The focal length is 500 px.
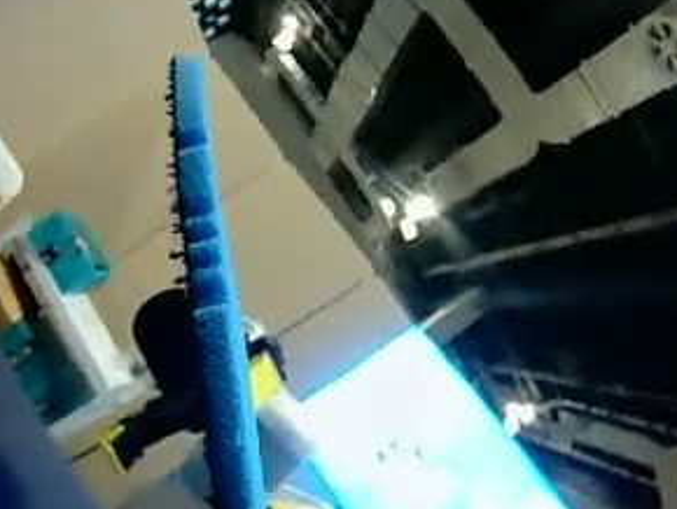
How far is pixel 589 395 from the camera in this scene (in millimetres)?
5400

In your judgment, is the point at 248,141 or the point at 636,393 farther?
the point at 636,393

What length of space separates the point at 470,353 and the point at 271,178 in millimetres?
5437

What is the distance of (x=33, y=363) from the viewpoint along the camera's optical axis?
1600 millimetres

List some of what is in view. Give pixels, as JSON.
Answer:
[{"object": "insole", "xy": [218, 379]}]

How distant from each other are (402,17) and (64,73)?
4.024 metres

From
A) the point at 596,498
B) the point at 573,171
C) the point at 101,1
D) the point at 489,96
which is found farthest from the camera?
the point at 596,498

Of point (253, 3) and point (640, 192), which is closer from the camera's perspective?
point (640, 192)

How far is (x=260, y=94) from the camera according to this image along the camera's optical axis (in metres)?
7.349

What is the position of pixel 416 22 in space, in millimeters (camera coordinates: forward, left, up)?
(5008, -938, 2566)

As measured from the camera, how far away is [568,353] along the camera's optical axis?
5.511 metres

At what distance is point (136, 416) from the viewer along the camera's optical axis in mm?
333

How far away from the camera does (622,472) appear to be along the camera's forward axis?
209.48 inches

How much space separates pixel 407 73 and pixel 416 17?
0.768 m

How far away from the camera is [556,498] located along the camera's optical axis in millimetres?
1420

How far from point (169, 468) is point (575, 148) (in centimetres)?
432.3

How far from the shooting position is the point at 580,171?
4.382 meters

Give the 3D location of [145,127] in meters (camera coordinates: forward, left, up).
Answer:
(2.405, 0.984, 0.695)
